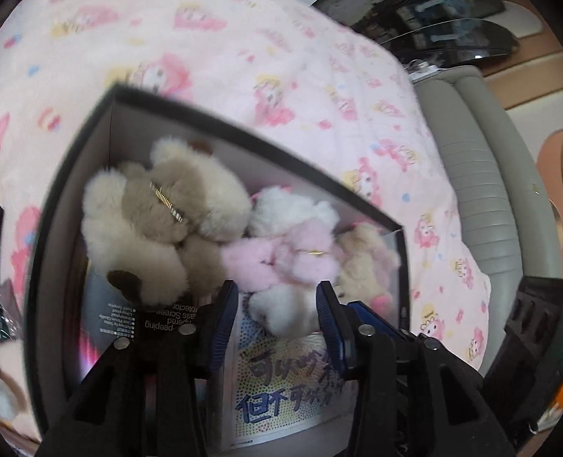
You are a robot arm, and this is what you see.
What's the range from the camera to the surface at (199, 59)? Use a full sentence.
The camera sees the surface at (199, 59) at a depth of 206 mm.
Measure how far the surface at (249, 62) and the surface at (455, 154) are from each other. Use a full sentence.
The vector from the surface at (249, 62) to the surface at (455, 154) has a length of 839 mm.
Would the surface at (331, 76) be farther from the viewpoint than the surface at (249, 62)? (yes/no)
yes
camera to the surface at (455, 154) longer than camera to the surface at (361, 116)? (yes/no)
yes
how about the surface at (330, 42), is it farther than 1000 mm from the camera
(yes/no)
no
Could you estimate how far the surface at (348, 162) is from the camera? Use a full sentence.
The range from the camera to the surface at (348, 162) is 313 mm.
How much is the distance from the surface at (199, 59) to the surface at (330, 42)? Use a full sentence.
The straight-line distance between the surface at (199, 59) and the surface at (330, 42) is 555 mm.
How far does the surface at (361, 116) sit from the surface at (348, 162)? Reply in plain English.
Straight-line distance, the surface at (348, 162) to the surface at (361, 116): 194 mm.
